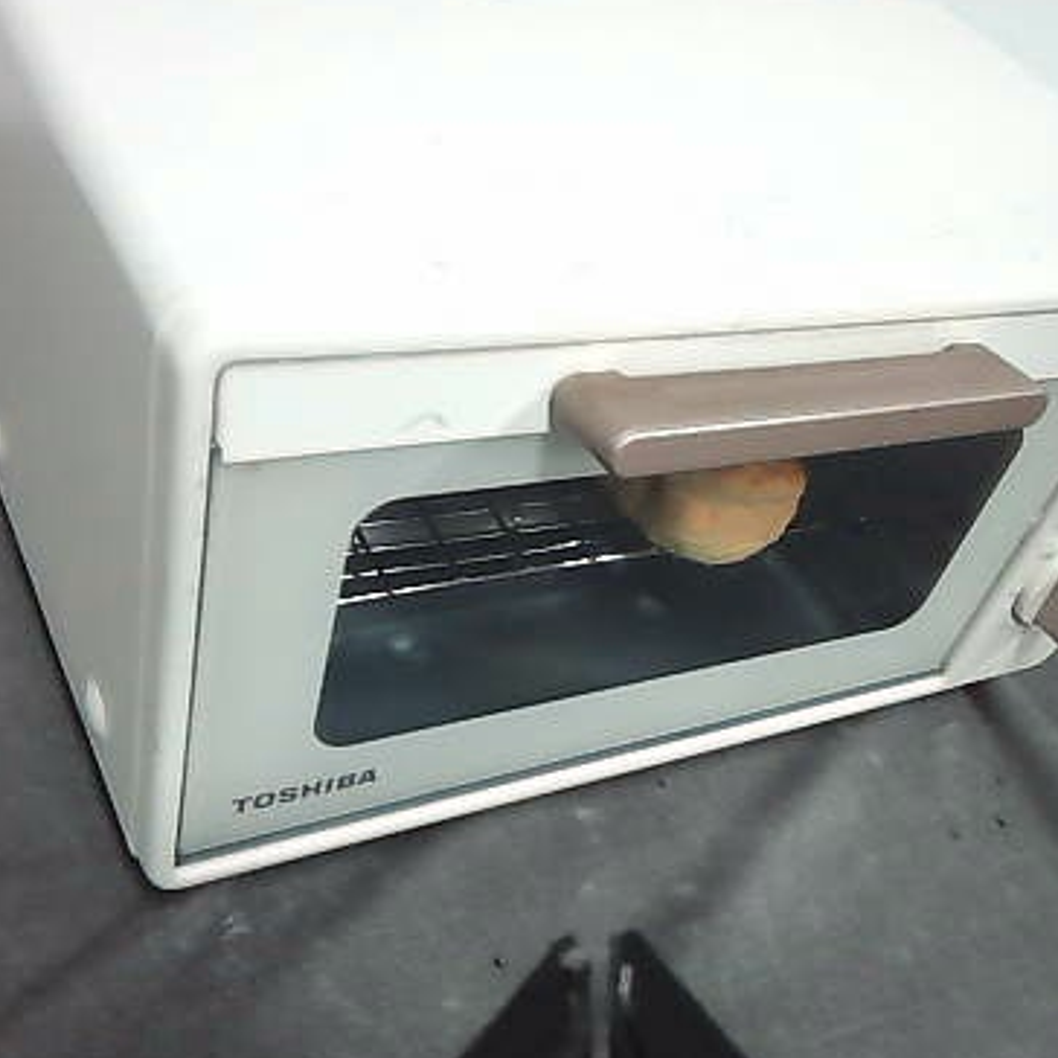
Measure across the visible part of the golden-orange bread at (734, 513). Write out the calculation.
True size ≈ 4.8 cm
Edge pixels: (639, 525), (798, 506)
Size in pixels = √((798 - 639)² + (525 - 506)²) = 160 px
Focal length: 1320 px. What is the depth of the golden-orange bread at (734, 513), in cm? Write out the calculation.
Depth = focal length · true size / size in pixels = 1320 · 4.8 / 160 = 39.6 cm
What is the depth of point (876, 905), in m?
0.46
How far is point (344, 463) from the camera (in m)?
0.28
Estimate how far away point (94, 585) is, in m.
0.33
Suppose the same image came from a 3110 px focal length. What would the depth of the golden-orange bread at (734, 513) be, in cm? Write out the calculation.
Depth = focal length · true size / size in pixels = 3110 · 4.8 / 160 = 93.3 cm
